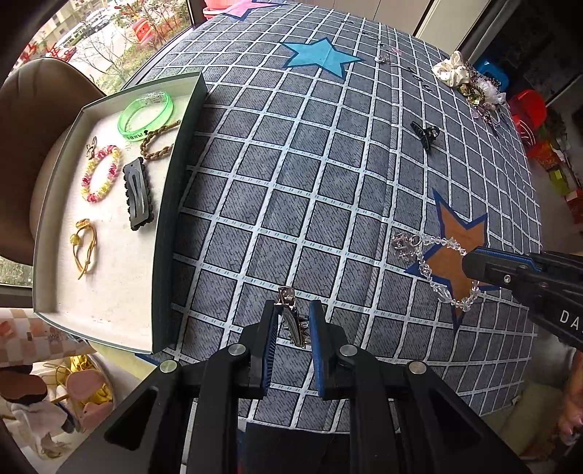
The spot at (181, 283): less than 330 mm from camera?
Yes
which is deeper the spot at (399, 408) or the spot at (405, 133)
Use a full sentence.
As for the spot at (399, 408) and the spot at (405, 133), the farther away is the spot at (405, 133).
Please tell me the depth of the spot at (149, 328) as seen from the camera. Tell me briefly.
The depth of the spot at (149, 328) is 166 mm.
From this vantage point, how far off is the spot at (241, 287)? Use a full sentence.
The camera is separated from the spot at (241, 287) by 182 mm.
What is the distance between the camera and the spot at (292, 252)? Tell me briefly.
The depth at the spot at (292, 252) is 191 mm.
